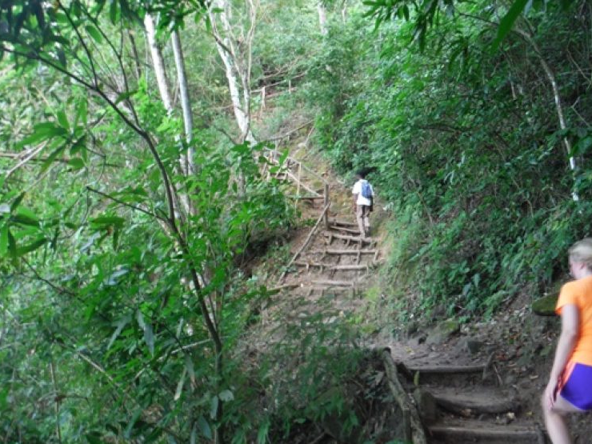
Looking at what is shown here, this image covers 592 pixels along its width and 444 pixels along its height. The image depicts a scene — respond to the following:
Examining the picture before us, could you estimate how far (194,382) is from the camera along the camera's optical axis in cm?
408

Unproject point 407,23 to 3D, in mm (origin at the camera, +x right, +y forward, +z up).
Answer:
(1523, 7431, 2707)

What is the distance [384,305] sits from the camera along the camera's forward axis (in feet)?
32.8

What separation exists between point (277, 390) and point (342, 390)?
2.06 feet

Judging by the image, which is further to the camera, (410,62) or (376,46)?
(376,46)

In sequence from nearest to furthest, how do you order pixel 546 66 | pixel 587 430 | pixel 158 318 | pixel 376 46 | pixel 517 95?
pixel 158 318
pixel 587 430
pixel 546 66
pixel 517 95
pixel 376 46

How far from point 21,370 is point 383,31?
28.7 feet

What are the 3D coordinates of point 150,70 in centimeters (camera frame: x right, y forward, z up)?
(-330, 1252, 344)

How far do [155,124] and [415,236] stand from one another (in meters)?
5.75

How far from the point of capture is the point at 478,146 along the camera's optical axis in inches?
285

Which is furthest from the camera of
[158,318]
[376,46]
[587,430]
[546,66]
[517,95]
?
[376,46]

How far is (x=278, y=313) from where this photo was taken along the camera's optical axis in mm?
4653

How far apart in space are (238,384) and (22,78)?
551cm

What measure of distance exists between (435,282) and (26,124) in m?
6.17

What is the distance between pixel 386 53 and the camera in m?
7.66

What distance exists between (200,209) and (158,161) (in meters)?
0.75

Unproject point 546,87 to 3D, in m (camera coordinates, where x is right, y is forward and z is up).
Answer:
(3.09, 6.67, 1.65)

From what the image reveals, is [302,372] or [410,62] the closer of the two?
[302,372]

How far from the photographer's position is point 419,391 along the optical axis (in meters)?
5.32

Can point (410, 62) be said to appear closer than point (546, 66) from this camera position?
No

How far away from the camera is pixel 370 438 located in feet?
16.4

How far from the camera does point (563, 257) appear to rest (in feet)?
20.5

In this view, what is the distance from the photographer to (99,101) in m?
6.21
